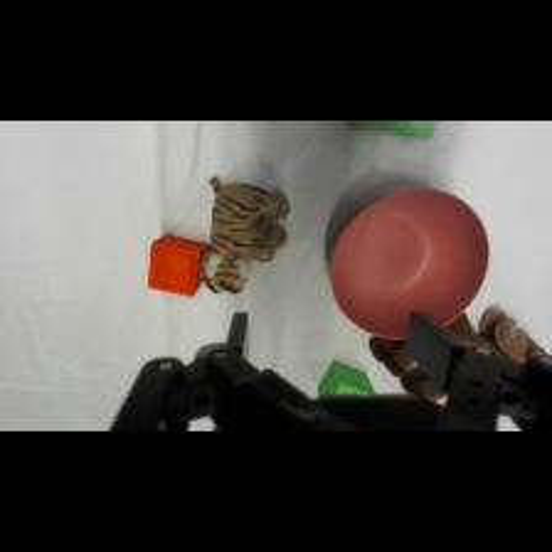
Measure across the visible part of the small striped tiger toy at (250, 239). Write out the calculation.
Physical size ~ 8.8 cm
Opposite edges: (213, 235), (284, 243)
Apparent size = sqrt((284 - 213)**2 + (243 - 235)**2) = 71 px
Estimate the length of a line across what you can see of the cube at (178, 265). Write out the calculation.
Physical size ~ 5.4 cm
Opposite edges: (152, 260), (197, 269)
Apparent size = sqrt((197 - 152)**2 + (269 - 260)**2) = 46 px
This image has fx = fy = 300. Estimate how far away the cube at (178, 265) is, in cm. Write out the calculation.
Distance from the camera = focal length * physical size / apparent size = 300 * 5.4 / 46 = 35.2 cm
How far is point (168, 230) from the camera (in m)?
0.385
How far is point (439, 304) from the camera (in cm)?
38.3
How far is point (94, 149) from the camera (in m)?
0.354
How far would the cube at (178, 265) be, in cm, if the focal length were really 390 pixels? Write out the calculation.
Distance from the camera = focal length * physical size / apparent size = 390 * 5.4 / 46 = 45.8 cm
